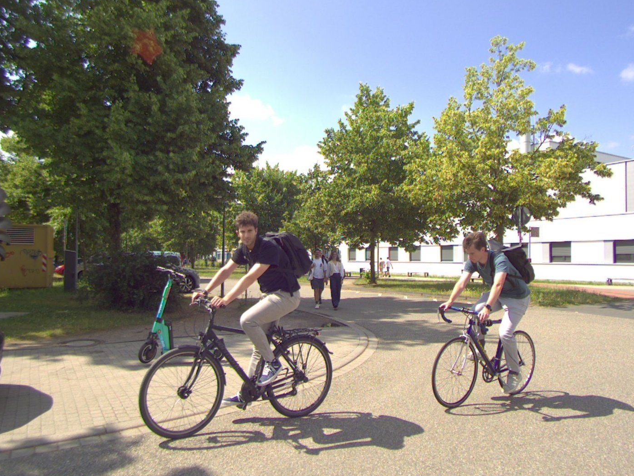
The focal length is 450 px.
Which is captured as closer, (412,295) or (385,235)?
(412,295)

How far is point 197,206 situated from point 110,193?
2.37m

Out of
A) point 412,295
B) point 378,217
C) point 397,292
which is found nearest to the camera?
point 412,295

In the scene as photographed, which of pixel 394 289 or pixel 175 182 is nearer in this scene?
pixel 175 182

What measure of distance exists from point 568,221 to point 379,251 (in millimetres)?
20409

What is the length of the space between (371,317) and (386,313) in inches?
37.6

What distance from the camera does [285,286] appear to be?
4.01m

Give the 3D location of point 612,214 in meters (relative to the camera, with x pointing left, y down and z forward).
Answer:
(-19.42, -1.43, 31.51)

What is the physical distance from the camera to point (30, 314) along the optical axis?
8.82m

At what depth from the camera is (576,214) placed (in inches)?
1324

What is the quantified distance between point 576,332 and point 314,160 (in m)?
16.0

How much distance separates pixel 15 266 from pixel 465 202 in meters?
18.3

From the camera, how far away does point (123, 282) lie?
410 inches

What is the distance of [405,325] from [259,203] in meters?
24.4

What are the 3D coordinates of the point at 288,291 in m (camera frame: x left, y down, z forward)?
(0.26, 0.46, 3.96)

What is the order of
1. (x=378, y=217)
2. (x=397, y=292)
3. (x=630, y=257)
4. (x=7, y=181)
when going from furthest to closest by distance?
(x=630, y=257) → (x=7, y=181) → (x=378, y=217) → (x=397, y=292)

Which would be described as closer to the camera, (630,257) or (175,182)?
(175,182)

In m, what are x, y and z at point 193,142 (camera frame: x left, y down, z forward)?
(3.02, -2.24, 10.81)

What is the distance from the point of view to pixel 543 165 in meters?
14.7

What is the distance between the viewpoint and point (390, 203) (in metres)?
19.7

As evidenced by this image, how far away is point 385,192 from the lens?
66.2 feet

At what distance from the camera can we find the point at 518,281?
500 centimetres

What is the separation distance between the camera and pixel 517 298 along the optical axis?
4974 millimetres
